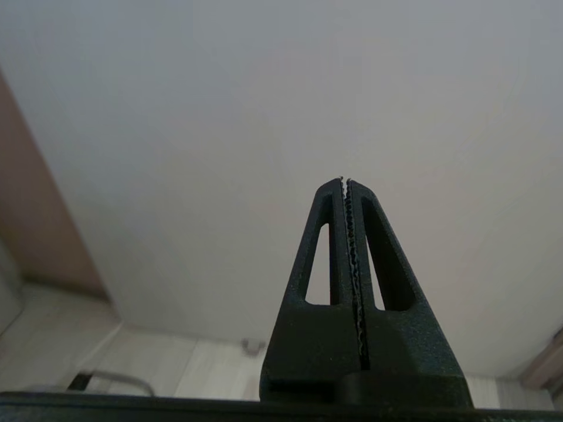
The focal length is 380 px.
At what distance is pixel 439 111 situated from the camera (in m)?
0.46

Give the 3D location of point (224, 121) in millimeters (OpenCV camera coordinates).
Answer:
(-80, -127, 542)

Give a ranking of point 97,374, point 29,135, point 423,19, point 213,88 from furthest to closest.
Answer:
point 97,374, point 29,135, point 213,88, point 423,19

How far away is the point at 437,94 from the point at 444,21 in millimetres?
83

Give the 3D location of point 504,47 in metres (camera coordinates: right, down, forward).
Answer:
(0.246, -0.180, 0.397)

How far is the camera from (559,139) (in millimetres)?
449

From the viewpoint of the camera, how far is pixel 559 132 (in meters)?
0.44

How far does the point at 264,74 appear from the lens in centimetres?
48.2

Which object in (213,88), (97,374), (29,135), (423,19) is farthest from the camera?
(97,374)

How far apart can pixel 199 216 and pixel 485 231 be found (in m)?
0.48

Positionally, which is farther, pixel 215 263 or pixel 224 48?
pixel 215 263

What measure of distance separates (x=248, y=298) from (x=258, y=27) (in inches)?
21.68

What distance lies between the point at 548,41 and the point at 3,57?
0.70 m

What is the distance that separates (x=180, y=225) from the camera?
0.71 m

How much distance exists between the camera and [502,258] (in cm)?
59.9

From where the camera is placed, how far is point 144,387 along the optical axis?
33.35 inches

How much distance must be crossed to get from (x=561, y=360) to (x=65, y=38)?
1.04 meters

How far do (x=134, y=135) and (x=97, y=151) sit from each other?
84 millimetres

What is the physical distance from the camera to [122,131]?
1.952 ft

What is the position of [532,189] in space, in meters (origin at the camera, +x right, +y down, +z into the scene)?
(0.352, -0.031, 0.502)

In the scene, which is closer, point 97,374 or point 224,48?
point 224,48

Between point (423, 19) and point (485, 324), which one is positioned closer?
point (423, 19)

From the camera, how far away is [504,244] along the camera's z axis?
57.8 cm
